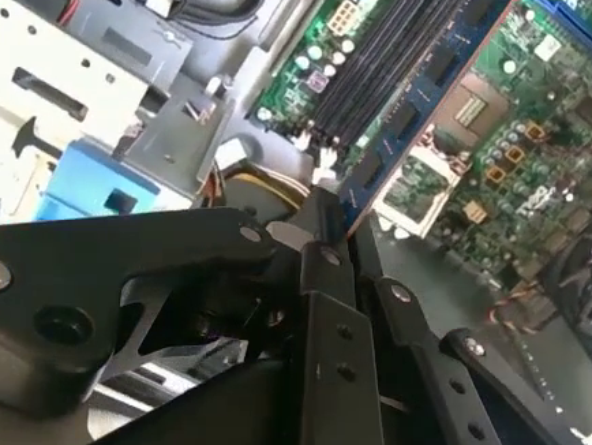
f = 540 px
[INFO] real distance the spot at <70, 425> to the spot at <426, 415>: 5.1 cm
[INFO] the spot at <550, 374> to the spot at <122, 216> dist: 31.6 cm
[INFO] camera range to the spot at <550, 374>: 32.9 cm
